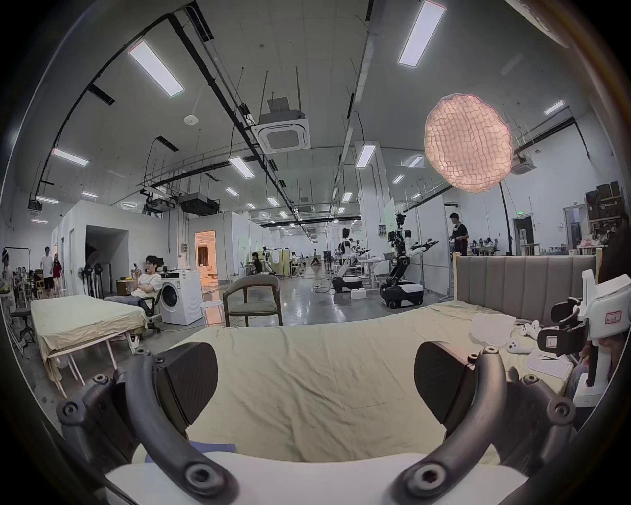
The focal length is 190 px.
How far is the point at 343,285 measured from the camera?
4262mm

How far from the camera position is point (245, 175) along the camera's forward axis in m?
4.83

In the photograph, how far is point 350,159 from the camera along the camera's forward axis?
6.93 meters

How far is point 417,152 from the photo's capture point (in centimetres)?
656.2

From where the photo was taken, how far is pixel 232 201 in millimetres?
8515

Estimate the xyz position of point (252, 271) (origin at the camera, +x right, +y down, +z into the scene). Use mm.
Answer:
(-2555, 730, 7192)

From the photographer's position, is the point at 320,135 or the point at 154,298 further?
the point at 320,135

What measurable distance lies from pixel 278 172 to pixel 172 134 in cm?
492.3

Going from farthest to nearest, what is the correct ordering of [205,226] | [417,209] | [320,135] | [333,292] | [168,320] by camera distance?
[205,226] → [320,135] → [333,292] → [417,209] → [168,320]

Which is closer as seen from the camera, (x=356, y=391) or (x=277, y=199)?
(x=356, y=391)

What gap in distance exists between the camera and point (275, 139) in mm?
3185

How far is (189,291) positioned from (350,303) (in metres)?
2.83

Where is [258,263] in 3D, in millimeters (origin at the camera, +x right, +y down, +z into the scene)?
(-2243, 427, 7063)

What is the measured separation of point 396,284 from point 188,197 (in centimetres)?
706.6

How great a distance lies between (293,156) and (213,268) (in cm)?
579.0

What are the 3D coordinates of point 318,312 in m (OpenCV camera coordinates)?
(0.048, 1.044, 3.160)

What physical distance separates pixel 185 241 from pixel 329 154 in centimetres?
717.3

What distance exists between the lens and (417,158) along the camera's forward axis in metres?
6.83

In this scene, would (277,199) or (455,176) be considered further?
(277,199)

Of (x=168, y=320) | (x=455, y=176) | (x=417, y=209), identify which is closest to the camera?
(x=455, y=176)

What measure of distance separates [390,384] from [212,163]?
813.4 centimetres

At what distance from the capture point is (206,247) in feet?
24.04

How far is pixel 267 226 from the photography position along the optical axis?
27.840ft
